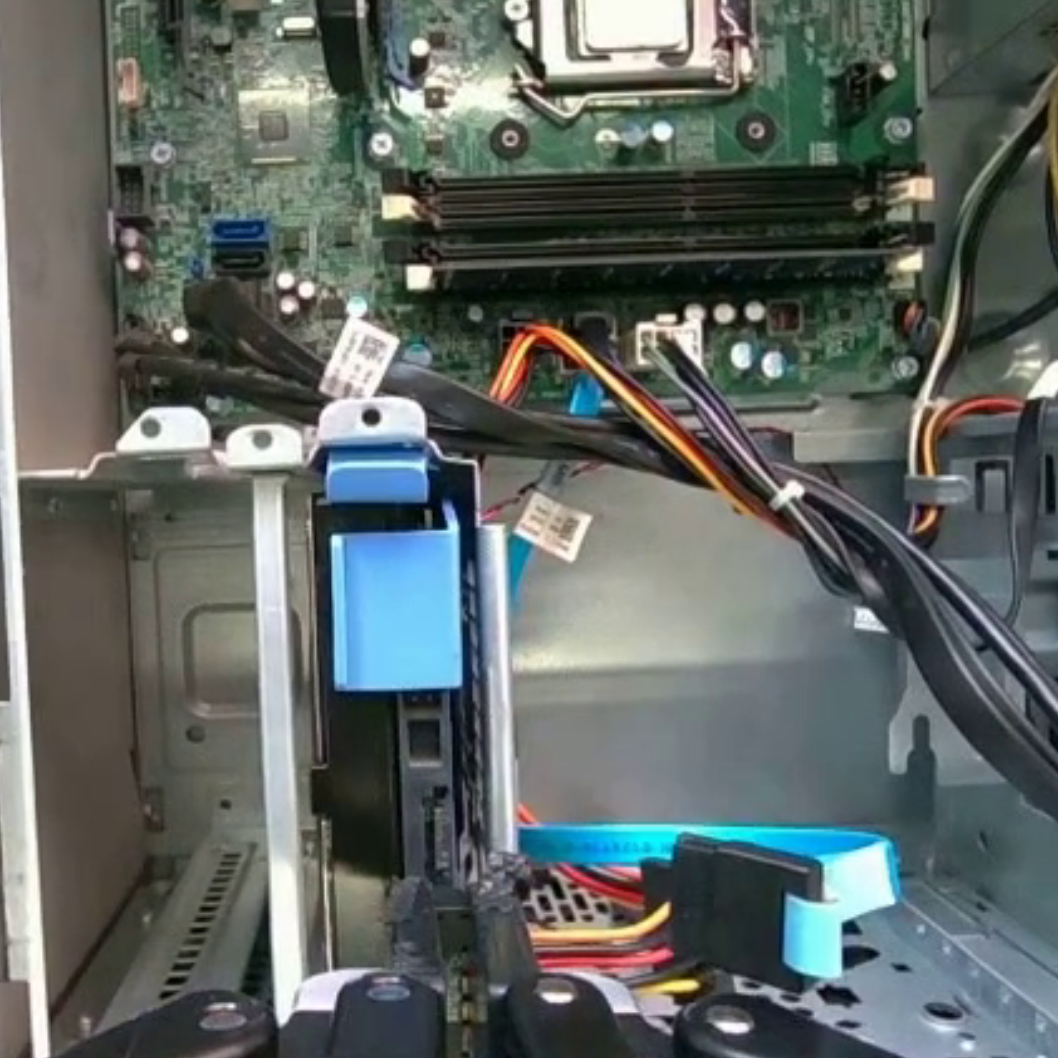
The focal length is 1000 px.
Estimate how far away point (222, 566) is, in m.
0.32
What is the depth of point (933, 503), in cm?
27.8
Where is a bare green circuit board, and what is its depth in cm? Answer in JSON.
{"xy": [232, 124], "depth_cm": 30.0}
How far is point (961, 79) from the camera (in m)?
0.30
